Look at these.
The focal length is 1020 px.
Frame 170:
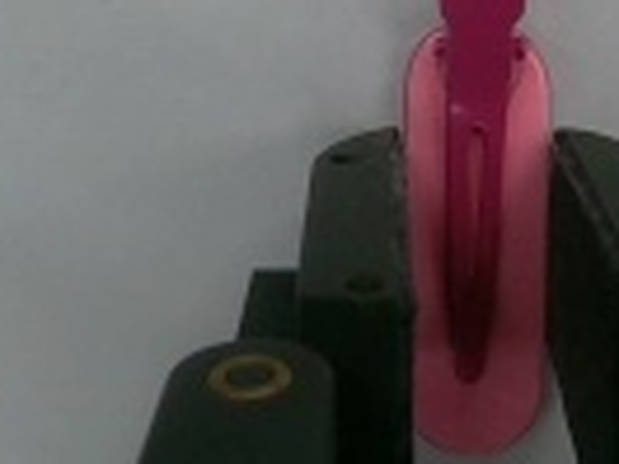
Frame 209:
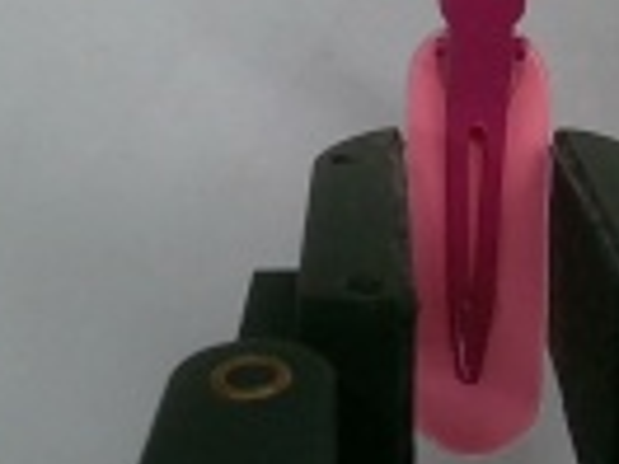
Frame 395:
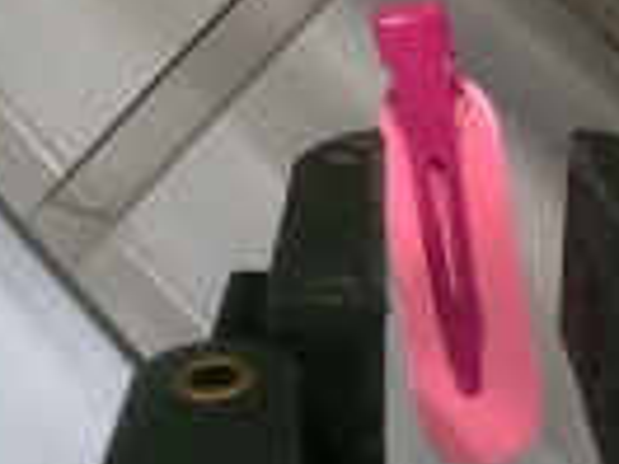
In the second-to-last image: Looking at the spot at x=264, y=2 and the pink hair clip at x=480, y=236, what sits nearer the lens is the pink hair clip at x=480, y=236.
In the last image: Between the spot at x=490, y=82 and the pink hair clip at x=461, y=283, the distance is 2.7 in.
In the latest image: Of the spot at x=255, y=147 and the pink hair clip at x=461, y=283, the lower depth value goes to the pink hair clip at x=461, y=283.
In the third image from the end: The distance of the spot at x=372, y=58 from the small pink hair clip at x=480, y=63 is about 0.9 in.
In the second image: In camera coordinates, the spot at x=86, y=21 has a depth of 5.8 in.
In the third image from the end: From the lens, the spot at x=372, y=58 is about 4.2 in away.
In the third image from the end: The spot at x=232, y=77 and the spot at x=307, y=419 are 2.0 in apart.
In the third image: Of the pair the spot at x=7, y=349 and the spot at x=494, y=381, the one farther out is the spot at x=7, y=349.
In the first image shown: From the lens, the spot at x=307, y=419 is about 2.7 in away.
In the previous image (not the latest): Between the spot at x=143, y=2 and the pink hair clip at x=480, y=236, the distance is 2.9 in.
